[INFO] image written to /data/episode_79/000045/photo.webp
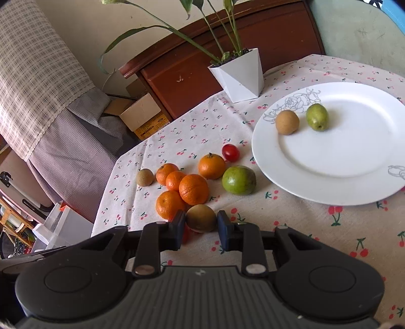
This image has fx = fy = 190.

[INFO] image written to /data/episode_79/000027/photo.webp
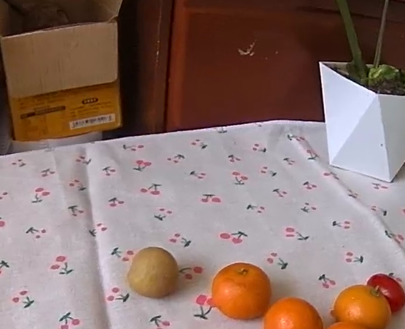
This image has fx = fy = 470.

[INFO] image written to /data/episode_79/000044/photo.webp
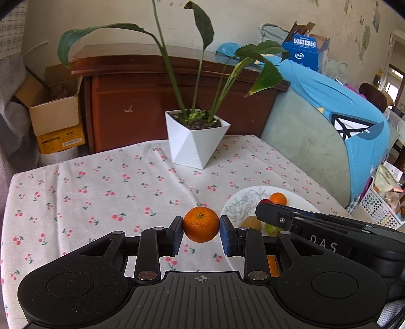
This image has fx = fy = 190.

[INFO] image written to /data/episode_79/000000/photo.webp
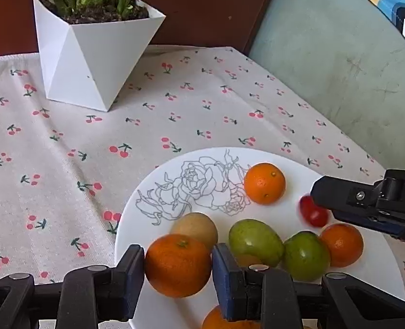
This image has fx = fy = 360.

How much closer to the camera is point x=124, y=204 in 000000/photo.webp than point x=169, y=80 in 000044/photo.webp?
6.3 cm
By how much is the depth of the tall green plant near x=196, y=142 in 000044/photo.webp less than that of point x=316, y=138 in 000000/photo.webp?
6.6 cm
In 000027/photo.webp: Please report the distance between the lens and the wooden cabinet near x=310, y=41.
Around 41.1 cm
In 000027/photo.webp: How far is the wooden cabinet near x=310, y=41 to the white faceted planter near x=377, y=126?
Around 10.4 cm
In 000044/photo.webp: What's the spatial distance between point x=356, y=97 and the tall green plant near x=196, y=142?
Around 37.6 cm
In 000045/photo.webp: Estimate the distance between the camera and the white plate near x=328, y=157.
Around 14.8 cm
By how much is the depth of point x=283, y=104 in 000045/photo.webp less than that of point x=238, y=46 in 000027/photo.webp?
16.8 cm
